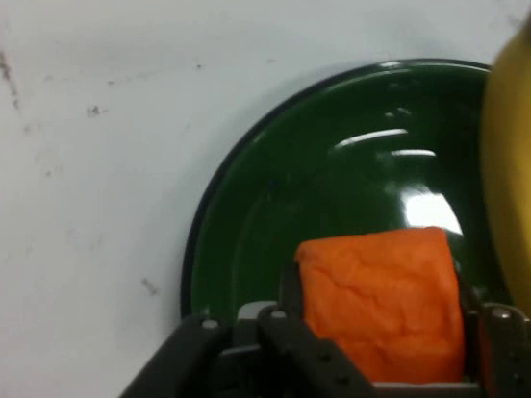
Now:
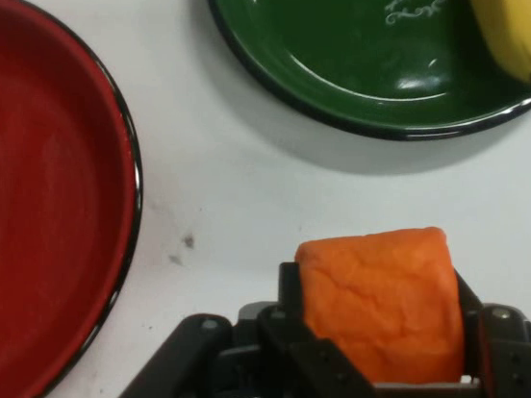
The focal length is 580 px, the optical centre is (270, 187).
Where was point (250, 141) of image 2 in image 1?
out of view
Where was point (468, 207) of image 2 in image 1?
out of view
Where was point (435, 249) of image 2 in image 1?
moved
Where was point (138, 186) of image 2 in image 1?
out of view
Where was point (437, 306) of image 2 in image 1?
moved
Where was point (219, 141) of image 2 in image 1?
out of view
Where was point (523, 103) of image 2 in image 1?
out of view
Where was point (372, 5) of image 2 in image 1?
hidden
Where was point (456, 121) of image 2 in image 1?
out of view
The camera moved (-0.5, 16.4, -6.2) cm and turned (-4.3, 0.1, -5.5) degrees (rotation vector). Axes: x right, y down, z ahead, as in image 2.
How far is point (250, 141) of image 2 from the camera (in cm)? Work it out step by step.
Match in image 1: out of view, so can't triangulate
Estimated depth ≈ 32.4 cm
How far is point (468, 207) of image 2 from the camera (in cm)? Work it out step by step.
Match in image 1: out of view, so can't triangulate
Estimated depth ≈ 31.2 cm
